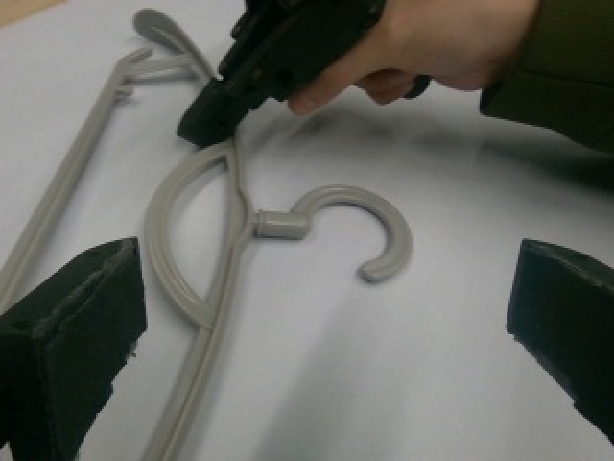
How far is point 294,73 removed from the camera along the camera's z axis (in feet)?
0.666

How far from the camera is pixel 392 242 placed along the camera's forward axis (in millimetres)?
226

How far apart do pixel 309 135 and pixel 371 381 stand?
6.53 inches

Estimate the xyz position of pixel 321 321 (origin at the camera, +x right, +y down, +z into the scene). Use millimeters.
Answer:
(6, 42, 193)

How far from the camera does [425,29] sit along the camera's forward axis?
203 millimetres

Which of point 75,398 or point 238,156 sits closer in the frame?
point 75,398

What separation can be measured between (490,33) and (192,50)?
216mm

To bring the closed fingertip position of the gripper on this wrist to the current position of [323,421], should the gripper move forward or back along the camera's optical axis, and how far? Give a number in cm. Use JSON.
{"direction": "forward", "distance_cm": 5.1}

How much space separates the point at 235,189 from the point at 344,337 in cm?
10.5

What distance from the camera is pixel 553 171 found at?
0.282 m

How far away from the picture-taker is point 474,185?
0.266 metres

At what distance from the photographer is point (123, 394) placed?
0.530 ft

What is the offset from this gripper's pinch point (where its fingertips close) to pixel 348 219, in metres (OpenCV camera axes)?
(0.018, -0.013, 0.122)

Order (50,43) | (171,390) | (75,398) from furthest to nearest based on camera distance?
(50,43)
(171,390)
(75,398)

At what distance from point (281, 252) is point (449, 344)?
0.092 meters

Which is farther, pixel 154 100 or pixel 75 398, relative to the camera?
pixel 154 100

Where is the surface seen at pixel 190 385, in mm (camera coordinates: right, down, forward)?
(-47, 63, 166)

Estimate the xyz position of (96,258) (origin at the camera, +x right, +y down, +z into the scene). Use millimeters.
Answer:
(-42, 6, 81)

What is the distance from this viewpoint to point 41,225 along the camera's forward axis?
20.9cm

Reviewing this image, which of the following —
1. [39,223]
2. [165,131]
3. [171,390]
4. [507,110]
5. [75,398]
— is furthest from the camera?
[165,131]

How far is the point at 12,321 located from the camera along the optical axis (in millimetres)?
61

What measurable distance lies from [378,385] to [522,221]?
0.458 feet

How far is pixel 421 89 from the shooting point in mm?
261

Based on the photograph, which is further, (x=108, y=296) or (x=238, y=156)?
(x=238, y=156)

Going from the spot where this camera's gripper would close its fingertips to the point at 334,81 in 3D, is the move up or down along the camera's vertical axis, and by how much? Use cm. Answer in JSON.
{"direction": "up", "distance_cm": 8.4}

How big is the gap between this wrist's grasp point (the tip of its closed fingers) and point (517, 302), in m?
0.047

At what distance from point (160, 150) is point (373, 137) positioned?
14.1 cm
